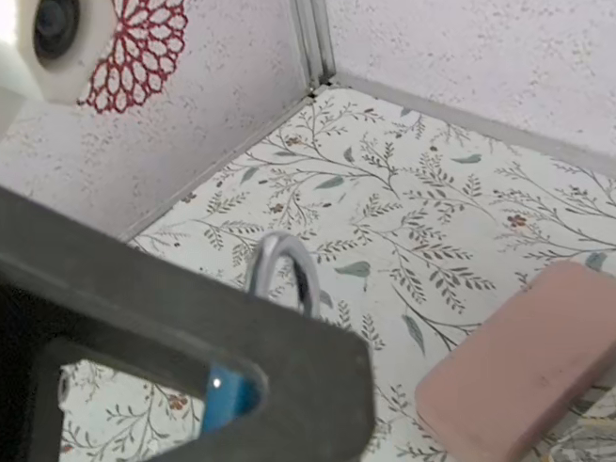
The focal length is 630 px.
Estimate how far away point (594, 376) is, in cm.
40.8
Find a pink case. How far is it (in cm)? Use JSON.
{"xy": [530, 359], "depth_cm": 41.2}
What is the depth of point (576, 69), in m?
0.579
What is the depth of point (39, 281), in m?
0.094
